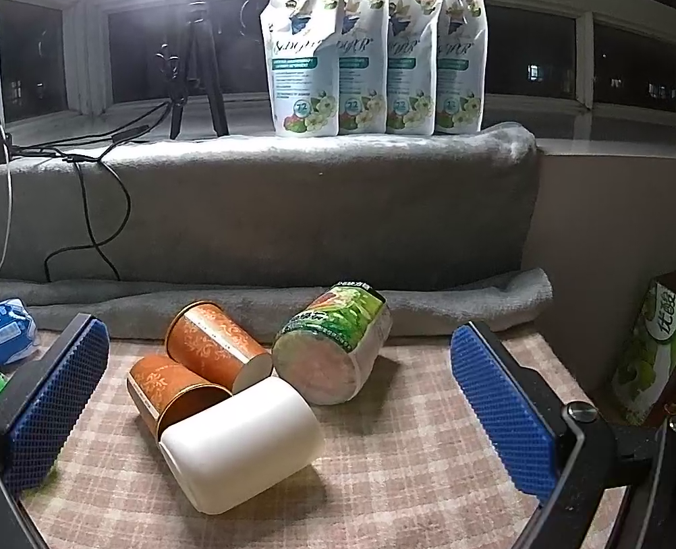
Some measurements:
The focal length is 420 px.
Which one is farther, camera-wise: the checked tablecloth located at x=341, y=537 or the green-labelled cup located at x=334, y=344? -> green-labelled cup
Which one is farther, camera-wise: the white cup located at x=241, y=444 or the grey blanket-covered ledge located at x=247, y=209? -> grey blanket-covered ledge
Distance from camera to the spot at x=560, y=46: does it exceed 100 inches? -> nope
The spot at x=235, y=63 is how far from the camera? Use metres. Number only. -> 1.030
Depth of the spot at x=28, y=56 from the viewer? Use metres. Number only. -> 0.719
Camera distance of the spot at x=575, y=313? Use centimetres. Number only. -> 53.4
